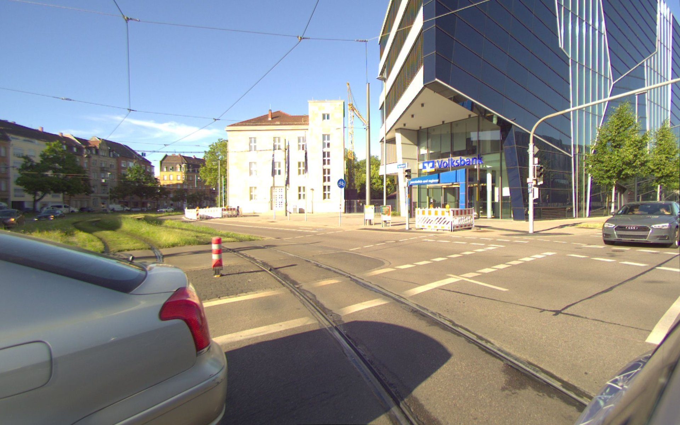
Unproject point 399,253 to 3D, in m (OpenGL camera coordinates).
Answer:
(1.88, -1.25, -10.29)

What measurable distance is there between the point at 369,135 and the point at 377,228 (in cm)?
674

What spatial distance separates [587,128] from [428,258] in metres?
29.1

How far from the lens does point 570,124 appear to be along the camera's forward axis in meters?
28.0

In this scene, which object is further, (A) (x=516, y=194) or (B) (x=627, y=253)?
(A) (x=516, y=194)

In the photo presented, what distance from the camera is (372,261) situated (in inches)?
342

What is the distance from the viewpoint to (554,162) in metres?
26.2

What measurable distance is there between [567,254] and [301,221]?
713 inches

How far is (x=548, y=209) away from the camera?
26039mm

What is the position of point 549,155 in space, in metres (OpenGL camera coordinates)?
(15.77, 3.74, -25.92)

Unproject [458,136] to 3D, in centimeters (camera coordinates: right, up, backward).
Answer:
(1081, 610, -3087)

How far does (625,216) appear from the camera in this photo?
10995 mm

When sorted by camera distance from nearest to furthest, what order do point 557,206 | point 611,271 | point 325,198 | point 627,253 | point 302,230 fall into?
point 611,271
point 627,253
point 302,230
point 557,206
point 325,198

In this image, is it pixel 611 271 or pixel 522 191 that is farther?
pixel 522 191

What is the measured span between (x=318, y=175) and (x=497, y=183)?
2573 centimetres

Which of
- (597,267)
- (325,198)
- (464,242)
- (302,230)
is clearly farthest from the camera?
(325,198)

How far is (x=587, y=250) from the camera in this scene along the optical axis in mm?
9731

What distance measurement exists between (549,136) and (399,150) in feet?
40.7

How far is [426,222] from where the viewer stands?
1812cm

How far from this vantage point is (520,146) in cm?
2375

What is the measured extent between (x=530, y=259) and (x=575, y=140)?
2559cm

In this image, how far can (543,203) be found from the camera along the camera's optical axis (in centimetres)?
2546

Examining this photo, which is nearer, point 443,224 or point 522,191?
point 443,224
